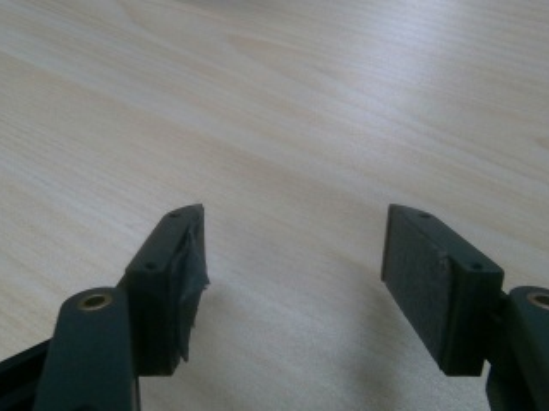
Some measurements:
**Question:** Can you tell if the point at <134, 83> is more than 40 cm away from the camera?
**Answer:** no

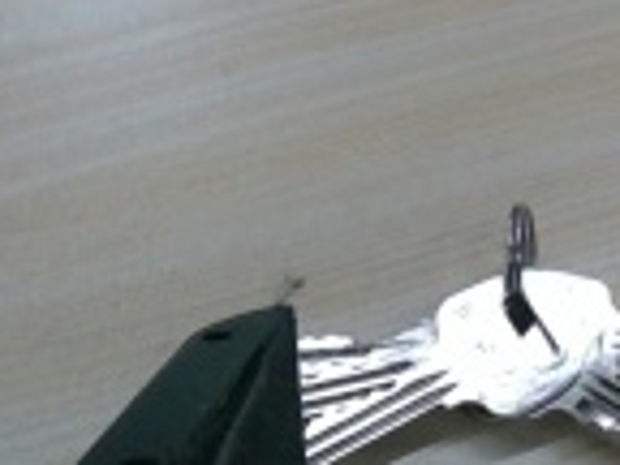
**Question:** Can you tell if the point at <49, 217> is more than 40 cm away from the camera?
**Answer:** no

